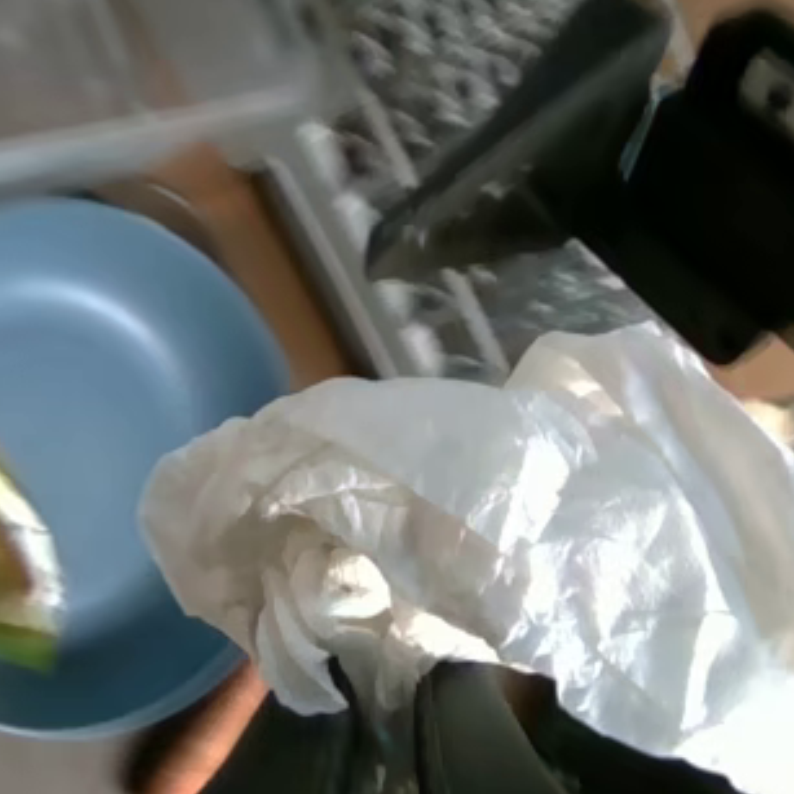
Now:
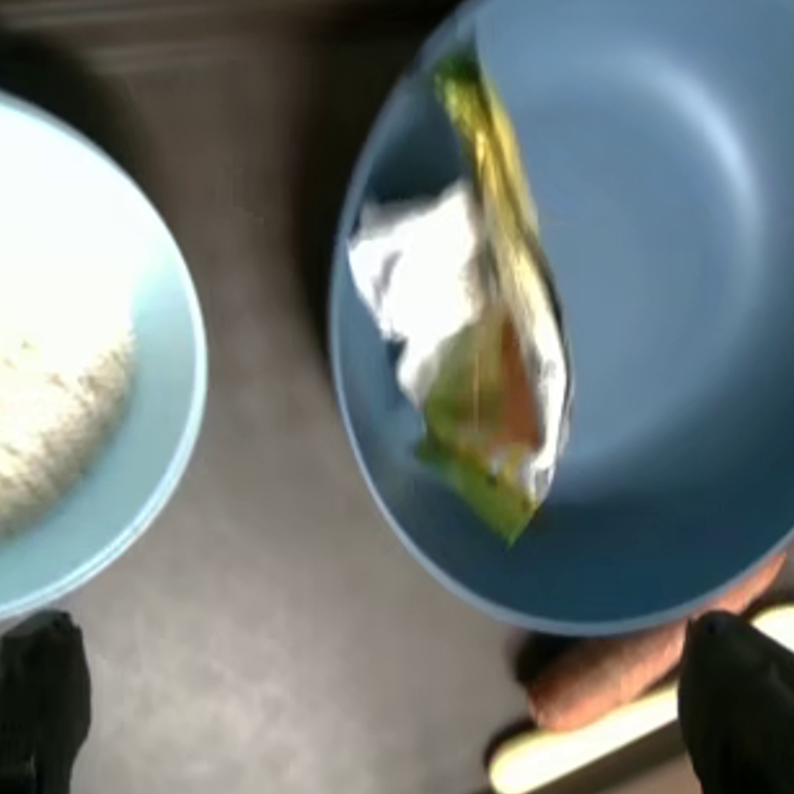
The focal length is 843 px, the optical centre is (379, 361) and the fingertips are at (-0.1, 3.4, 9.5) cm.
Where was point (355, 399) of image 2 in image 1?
out of view
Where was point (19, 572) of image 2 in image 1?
out of view
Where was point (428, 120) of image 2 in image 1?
out of view
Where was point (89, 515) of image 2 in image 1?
out of view
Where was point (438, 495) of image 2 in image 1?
out of view
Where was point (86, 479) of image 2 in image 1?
out of view
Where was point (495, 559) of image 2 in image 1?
[48, 694]
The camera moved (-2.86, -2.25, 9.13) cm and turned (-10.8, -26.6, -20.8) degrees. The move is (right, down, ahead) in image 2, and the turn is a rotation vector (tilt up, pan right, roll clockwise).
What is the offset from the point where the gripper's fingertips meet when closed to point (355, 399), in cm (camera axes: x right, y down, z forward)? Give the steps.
In image 1: out of view, so can't triangulate
Depth by eye ≈ 23.2 cm
Right of the camera = (x - centre x) · depth / focal length = (355 - 379) · 23.2 / 843 = -0.7 cm
Down from the camera = (y - centre y) · depth / focal length = (399 - 361) · 23.2 / 843 = 1.0 cm
Offset = (right, down, depth) - fingertips = (-0.7, 1.0, 23.2) - (-0.1, 3.4, 9.5) = (-0.6, -2.4, 13.7) cm
Between the fingers? no
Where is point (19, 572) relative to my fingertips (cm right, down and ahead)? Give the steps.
In image 1: out of view, so can't triangulate
Depth by eye ≈ 20.4 cm
Right of the camera = (x - centre x) · depth / focal length = (19 - 379) · 20.4 / 843 = -8.7 cm
Down from the camera = (y - centre y) · depth / focal length = (572 - 361) · 20.4 / 843 = 5.1 cm
Offset = (right, down, depth) - fingertips = (-8.7, 5.1, 20.4) - (-0.1, 3.4, 9.5) = (-8.6, 1.7, 10.9) cm
Between the fingers? no
